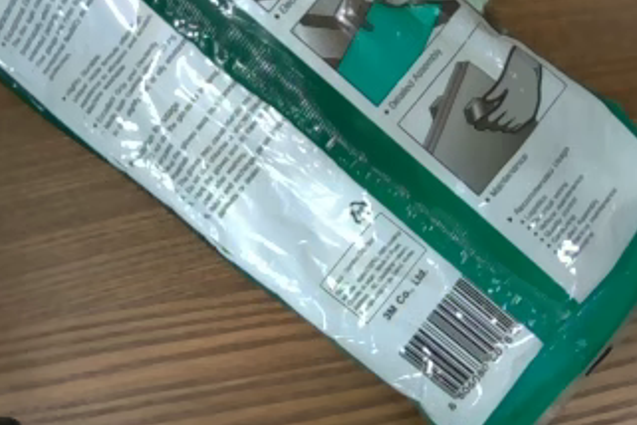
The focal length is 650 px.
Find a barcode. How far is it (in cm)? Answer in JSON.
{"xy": [459, 340], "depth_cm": 23.2}
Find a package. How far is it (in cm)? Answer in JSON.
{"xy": [447, 201], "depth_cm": 22.5}
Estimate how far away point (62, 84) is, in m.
0.223
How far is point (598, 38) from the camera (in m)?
0.282
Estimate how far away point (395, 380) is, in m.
0.232
